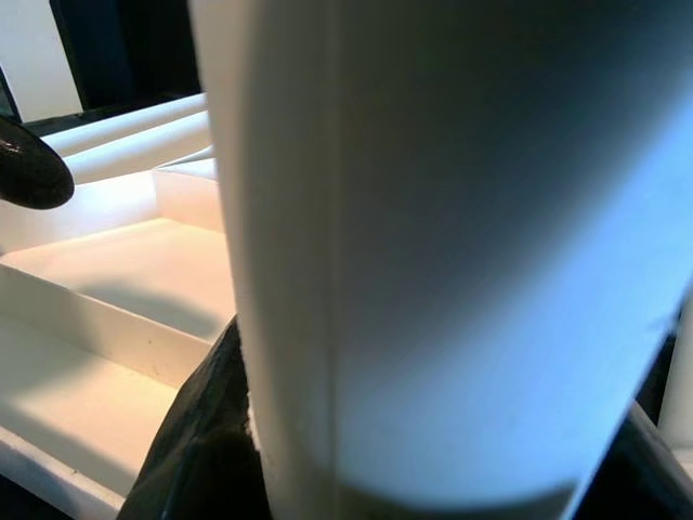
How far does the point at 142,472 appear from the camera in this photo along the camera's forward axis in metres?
0.06

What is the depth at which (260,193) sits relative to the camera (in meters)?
0.05

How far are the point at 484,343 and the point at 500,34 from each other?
1.27 inches

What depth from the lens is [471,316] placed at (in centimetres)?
4.9

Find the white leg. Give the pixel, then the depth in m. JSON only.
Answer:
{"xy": [432, 248], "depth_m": 0.046}

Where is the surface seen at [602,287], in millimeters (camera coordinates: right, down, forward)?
(29, 4, 49)

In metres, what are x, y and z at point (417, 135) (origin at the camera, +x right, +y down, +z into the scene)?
(0.007, -0.011, 0.042)

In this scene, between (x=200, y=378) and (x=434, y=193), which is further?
(x=200, y=378)

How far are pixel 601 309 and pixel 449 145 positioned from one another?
0.090 ft

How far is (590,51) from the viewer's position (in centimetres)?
4.0

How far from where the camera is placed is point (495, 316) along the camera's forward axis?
4.9 cm

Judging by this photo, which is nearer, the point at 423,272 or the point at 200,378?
the point at 423,272

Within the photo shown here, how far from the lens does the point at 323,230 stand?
47mm

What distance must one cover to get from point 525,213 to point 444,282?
1.1cm

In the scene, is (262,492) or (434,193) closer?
(434,193)

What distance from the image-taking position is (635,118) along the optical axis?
43 millimetres

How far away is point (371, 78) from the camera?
1.59 inches

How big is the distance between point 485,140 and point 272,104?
0.02 meters
